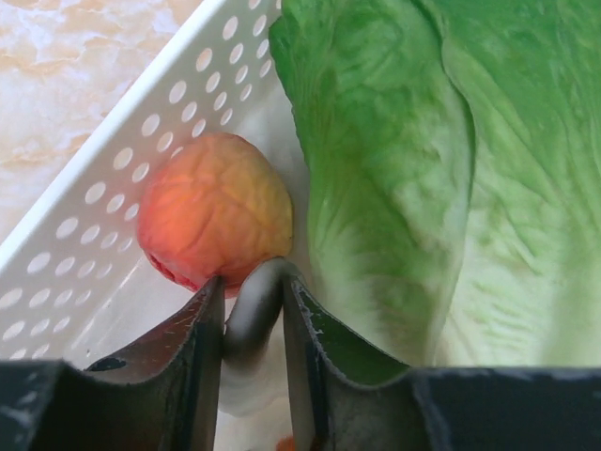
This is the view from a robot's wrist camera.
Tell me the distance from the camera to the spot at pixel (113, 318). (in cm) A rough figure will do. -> Approx. 19 centimeters.
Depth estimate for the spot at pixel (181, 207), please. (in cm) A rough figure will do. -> Approx. 14 centimeters.
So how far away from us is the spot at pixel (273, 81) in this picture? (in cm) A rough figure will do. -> Approx. 20 centimeters.
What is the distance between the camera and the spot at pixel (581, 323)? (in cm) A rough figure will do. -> Approx. 12 centimeters.
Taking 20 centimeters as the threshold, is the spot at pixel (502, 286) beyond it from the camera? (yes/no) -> No.
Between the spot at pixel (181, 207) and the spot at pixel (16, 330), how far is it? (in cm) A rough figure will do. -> Approx. 8 centimeters.
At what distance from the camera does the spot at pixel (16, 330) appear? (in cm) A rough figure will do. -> Approx. 14 centimeters.
